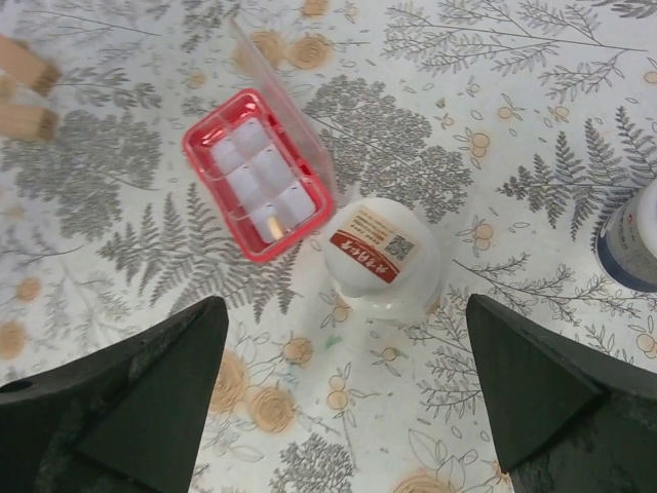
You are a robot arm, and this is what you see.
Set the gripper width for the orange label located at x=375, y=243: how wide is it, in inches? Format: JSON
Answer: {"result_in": 0.8}
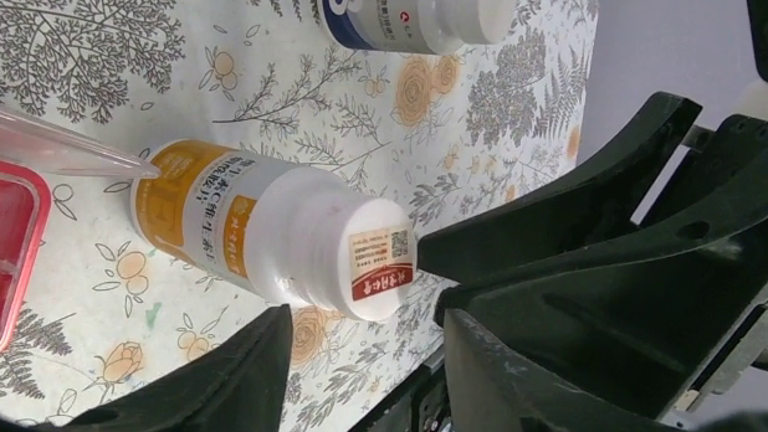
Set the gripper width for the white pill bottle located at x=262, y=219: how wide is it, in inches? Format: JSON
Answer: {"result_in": 1.8}
